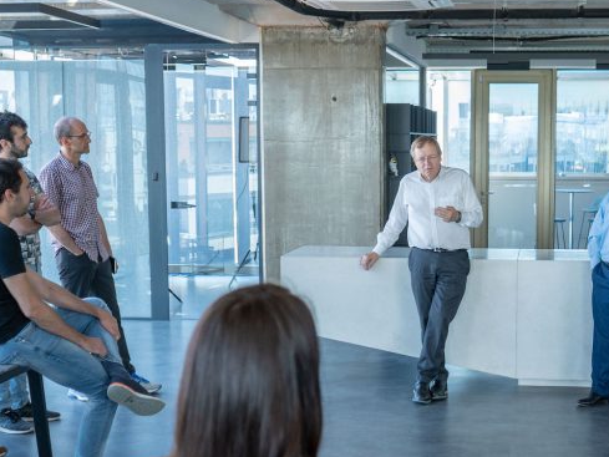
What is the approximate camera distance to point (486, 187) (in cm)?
1346

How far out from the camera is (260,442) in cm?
140

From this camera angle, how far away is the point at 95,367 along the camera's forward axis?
455 cm

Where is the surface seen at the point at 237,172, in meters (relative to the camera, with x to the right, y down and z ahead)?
(-0.68, -0.57, 10.50)

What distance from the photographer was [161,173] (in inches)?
383

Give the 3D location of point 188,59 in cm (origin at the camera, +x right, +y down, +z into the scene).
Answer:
(-111, -164, 1010)

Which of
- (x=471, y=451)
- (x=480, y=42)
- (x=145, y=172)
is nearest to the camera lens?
(x=471, y=451)

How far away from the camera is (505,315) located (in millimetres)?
6855

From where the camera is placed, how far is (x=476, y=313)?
272 inches

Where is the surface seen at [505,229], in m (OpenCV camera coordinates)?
(2.73, 0.01, 13.59)

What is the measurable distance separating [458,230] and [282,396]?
5.15 meters

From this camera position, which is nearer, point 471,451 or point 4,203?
point 4,203

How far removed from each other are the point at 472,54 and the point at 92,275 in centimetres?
776

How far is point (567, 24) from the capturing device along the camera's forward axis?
10.7 m

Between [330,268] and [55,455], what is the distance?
8.23 feet

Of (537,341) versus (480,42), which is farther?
(480,42)

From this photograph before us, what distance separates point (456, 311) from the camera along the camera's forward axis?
257 inches

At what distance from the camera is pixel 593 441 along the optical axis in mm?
5432

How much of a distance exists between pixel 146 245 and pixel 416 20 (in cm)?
351

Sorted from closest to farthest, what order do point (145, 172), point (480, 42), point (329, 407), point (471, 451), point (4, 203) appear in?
point (4, 203) → point (471, 451) → point (329, 407) → point (145, 172) → point (480, 42)

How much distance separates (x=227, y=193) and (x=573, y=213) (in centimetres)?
546

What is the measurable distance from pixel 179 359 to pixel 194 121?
122 inches
